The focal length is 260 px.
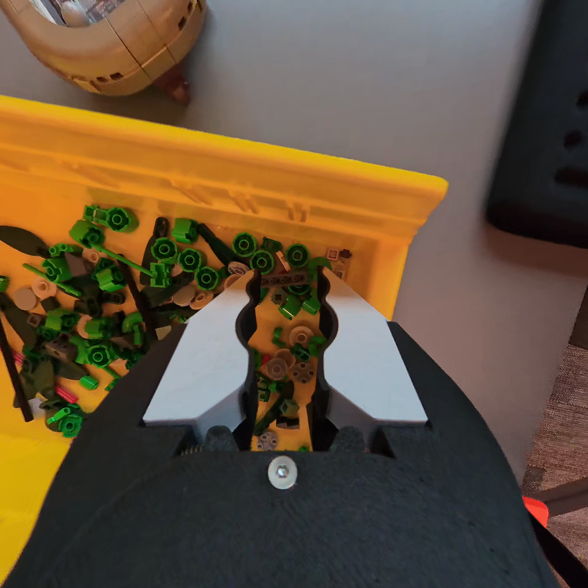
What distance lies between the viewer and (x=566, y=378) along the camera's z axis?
2.983 ft

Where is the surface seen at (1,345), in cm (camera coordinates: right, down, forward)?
(-20.5, 3.6, 17.6)

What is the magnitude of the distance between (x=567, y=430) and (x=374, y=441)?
138.1 cm

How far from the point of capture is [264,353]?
183 mm

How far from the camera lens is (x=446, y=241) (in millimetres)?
176

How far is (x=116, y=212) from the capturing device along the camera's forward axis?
0.166 metres

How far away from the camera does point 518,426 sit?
0.188 m

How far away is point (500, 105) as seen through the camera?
0.544 feet

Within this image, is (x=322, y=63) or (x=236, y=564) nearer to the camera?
(x=236, y=564)

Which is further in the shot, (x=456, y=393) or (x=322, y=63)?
(x=322, y=63)

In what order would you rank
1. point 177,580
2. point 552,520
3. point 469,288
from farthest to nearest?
point 552,520, point 469,288, point 177,580

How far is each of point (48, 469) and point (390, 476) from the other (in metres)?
0.241

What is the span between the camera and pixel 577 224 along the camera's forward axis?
154 millimetres

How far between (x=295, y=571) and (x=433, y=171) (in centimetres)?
20.3

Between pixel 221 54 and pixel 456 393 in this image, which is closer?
pixel 456 393

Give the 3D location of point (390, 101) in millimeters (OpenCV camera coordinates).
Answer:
(62, -124, 167)

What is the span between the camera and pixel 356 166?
7.4 cm

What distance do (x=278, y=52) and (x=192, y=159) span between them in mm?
141

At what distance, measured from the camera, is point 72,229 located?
0.161m

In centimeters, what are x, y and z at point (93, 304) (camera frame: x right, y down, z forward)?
(-13.5, 0.7, 17.1)

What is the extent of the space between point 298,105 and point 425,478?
19.9 cm

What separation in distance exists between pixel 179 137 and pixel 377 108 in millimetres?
148

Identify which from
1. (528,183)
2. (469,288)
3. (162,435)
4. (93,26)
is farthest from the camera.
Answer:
(469,288)
